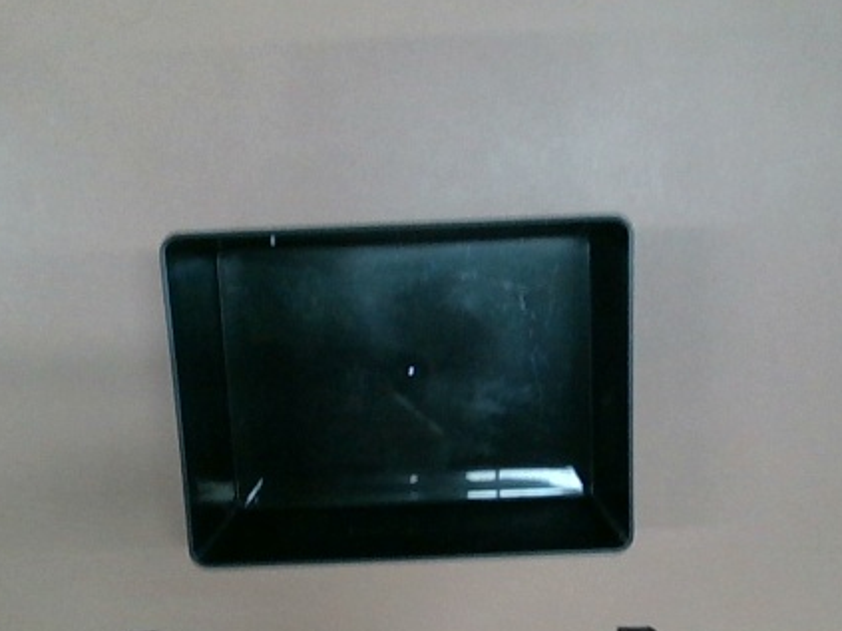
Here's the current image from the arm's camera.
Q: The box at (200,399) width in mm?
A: 324 millimeters.
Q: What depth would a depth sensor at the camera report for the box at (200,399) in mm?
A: 571 millimeters.
